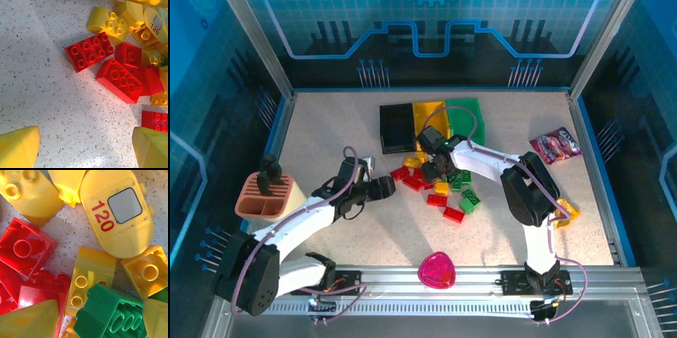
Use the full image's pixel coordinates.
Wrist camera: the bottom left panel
<question>Need the left-right offset of the green brick at (106, 310) wrt the fingertips. No need to be exact.</question>
<answer>3 millimeters right</answer>
